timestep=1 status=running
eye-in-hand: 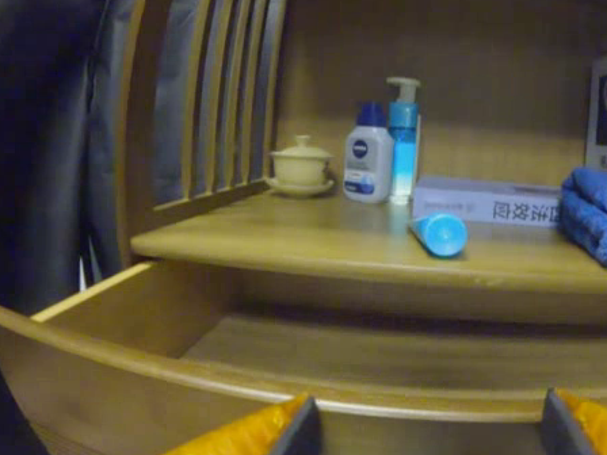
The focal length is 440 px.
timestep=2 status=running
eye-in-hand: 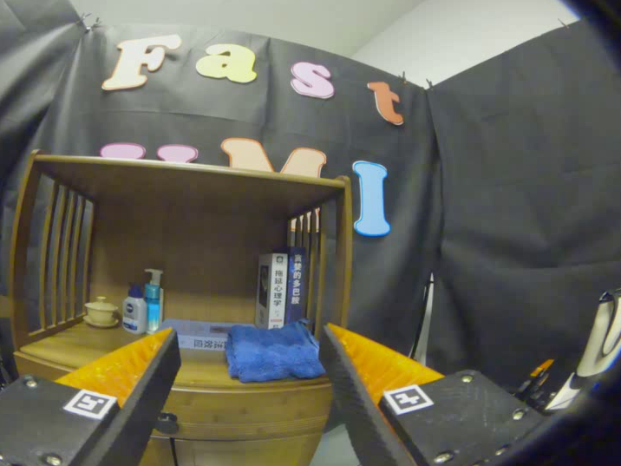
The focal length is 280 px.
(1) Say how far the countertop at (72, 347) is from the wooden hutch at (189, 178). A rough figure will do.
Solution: 18 inches
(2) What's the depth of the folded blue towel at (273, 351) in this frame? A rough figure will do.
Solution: 17 inches
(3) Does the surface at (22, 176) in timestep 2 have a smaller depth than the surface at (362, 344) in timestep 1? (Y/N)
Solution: N
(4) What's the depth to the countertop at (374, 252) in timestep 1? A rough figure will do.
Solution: 13 inches
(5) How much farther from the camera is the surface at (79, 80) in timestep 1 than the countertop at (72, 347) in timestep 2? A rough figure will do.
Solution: 12 inches
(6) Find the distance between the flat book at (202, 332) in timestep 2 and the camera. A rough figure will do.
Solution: 23 inches
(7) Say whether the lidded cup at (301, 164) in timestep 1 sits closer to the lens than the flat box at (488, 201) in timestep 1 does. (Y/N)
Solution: N
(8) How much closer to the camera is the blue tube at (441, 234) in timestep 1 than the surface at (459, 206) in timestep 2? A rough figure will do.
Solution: 32 inches
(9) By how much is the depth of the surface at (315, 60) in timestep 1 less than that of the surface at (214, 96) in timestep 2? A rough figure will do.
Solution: 11 inches
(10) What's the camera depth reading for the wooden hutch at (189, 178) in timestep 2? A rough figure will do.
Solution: 18 inches
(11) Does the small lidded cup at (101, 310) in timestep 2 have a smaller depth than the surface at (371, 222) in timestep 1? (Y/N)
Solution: N
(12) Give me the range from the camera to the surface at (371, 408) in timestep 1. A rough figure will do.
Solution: 6 inches
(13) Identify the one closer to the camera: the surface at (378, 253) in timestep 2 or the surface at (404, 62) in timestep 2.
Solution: the surface at (378, 253) in timestep 2
